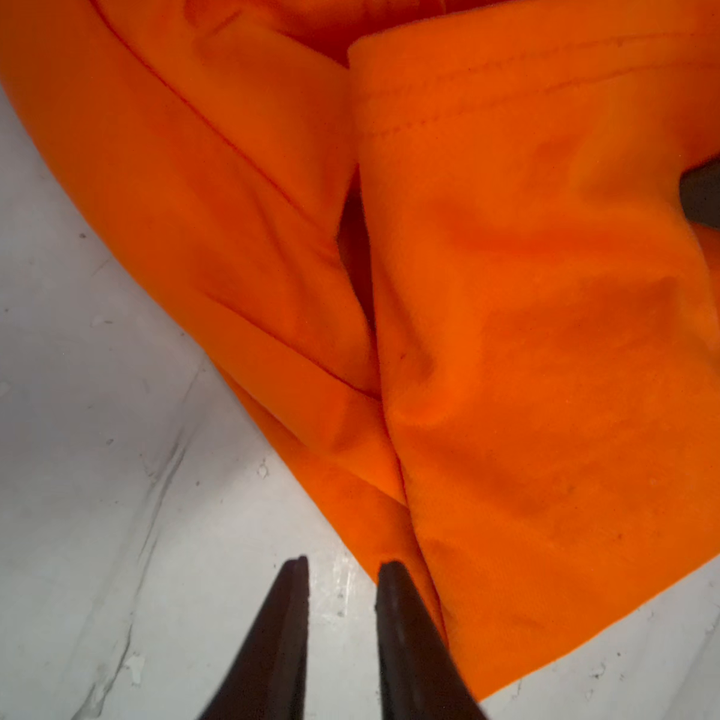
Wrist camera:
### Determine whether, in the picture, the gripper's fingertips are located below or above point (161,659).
above

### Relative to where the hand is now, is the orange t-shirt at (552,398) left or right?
right

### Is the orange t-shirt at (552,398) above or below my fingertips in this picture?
above

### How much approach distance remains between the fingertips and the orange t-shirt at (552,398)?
1.7 in

